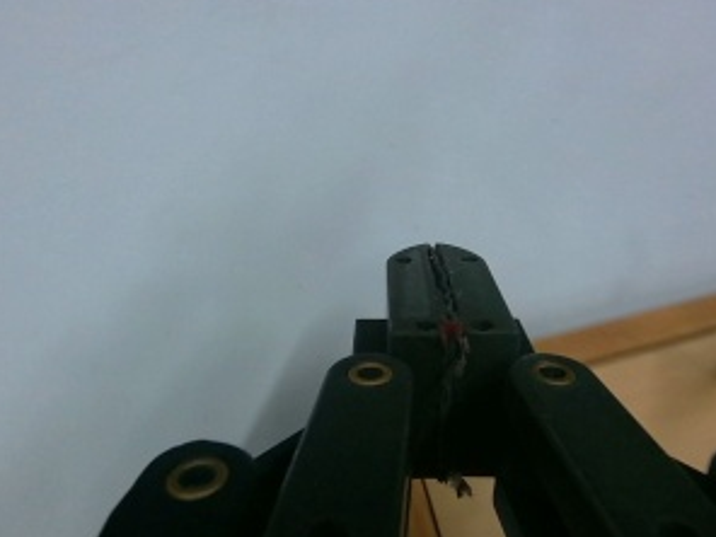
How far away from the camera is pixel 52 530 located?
0.126 meters

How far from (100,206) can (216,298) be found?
54 millimetres

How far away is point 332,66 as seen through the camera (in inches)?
8.09

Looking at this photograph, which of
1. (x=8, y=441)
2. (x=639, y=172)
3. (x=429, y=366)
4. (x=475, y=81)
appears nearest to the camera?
(x=429, y=366)

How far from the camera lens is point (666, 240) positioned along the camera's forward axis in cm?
16.4

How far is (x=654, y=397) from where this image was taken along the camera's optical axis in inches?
4.52

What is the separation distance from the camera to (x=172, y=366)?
0.146 metres

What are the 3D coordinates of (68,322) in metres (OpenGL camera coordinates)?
(-0.082, -0.016, -0.153)

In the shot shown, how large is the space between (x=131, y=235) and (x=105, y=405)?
2.11 inches

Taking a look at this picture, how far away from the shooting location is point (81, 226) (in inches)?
6.69

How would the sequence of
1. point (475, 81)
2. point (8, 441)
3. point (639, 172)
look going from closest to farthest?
point (8, 441)
point (639, 172)
point (475, 81)

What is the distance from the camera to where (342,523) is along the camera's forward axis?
0.047 metres

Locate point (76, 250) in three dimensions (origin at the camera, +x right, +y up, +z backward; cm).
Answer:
(-8.7, 0.6, -16.5)

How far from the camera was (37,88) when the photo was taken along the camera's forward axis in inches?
7.92

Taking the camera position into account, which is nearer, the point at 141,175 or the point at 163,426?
the point at 163,426

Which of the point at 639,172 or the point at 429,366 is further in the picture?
the point at 639,172

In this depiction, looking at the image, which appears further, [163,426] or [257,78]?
[257,78]

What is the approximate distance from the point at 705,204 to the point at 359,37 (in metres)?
0.144

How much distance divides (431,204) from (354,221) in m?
0.026

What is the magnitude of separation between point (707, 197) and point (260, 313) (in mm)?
153

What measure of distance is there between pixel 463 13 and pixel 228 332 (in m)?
0.166

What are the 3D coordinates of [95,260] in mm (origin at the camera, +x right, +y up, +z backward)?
(-80, 3, -163)

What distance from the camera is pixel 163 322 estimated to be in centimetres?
15.3
